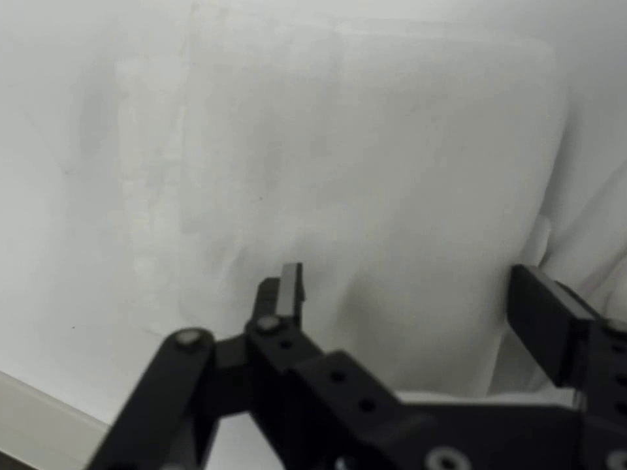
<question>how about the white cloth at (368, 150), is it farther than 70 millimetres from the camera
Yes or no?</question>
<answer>Yes.</answer>
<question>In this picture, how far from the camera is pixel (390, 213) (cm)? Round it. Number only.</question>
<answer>18</answer>
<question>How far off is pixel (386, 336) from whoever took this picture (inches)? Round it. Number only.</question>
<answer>7</answer>
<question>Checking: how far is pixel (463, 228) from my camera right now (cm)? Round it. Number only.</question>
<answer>17</answer>
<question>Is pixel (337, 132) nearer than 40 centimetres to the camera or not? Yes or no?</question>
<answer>Yes.</answer>
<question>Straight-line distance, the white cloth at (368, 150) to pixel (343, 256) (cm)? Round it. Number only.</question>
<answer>4</answer>
